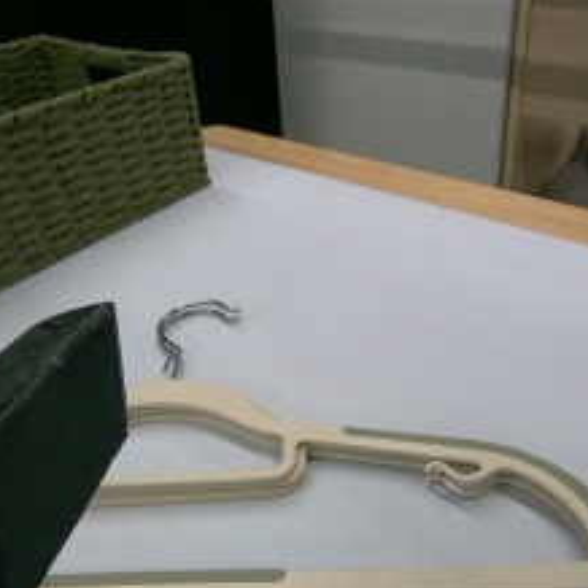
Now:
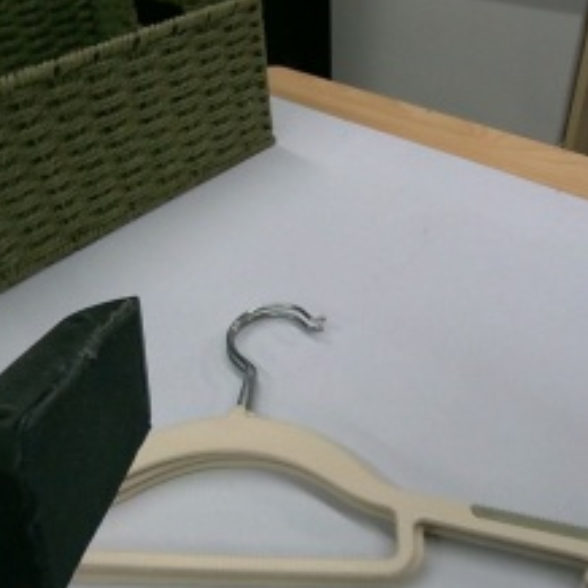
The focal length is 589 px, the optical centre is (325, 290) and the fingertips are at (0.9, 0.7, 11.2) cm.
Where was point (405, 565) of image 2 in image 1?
[287, 471]
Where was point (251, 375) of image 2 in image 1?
[176, 353]
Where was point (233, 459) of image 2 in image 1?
[157, 414]
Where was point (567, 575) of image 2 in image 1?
[420, 476]
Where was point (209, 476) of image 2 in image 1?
[140, 428]
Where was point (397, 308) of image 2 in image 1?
[304, 301]
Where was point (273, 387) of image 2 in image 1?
[196, 362]
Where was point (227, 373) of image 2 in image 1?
[156, 354]
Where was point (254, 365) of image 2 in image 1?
[180, 347]
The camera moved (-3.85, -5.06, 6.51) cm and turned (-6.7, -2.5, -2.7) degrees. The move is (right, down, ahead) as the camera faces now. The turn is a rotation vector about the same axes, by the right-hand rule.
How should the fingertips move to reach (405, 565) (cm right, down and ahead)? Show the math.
Match in image 1: (287, 471)
Lens distortion: small
Corrected for the turn = (287, 471) rotated by (6.7, 2.5, 2.7) degrees = (307, 396)
Parallax in y = 396 - 565 = -169 px
Pixels from centre = 396 - 290 = 106 px
Depth = (focal length * move down - pixels from centre * move ahead) / parallax = (589 * (-5.06) - 106 * 6.51) / (-169) = (-2980.34 - 690.06) / (-169) = -3670.4 / (-169) = 21.7 cm
Right of the camera = (x - centre x) * depth / focal length = (405 - 325) * 21.7 / 589 = 2.9 cm
Down from the camera = (y - centre y) * depth / focal length = (565 - 290) * 21.7 / 589 = 10.1 cm
Offset = (right, down, depth) - fingertips = (2.9, 10.1, 21.7) - (0.9, 0.7, 11.2) = (2.0, 9.4, 10.5) cm
Would closing now pinch that exact spot? no
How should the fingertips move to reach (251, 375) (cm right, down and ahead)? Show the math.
Match in image 1: (176, 353)
Lens distortion: small
Corrected for the turn = (176, 353) rotated by (6.7, 2.5, 2.7) degrees = (203, 277)
Parallax in y = 277 - 375 = -98 px
Pixels from centre = 277 - 290 = -13 px
Depth = (focal length * move down - pixels from centre * move ahead) / parallax = (589 * (-5.06) - (-13) * 6.51) / (-98) = (-2980.34 - (-84.63)) / (-98) = -2895.71 / (-98) = 29.5 cm
Right of the camera = (x - centre x) * depth / focal length = (251 - 325) * 29.5 / 589 = -3.7 cm
Down from the camera = (y - centre y) * depth / focal length = (375 - 290) * 29.5 / 589 = 4.3 cm
Offset = (right, down, depth) - fingertips = (-3.7, 4.3, 29.5) - (0.9, 0.7, 11.2) = (-4.6, 3.6, 18.3) cm
Would closing now pinch that exact spot? no
